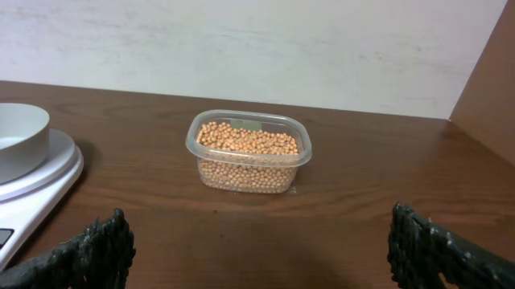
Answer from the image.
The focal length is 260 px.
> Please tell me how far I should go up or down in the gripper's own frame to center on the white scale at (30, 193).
Down 9.3 centimetres
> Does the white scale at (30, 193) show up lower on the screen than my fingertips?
No
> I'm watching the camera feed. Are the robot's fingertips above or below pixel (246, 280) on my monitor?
Above
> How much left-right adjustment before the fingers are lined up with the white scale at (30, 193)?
Left 24.0 centimetres
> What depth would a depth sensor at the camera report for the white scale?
27.5 centimetres
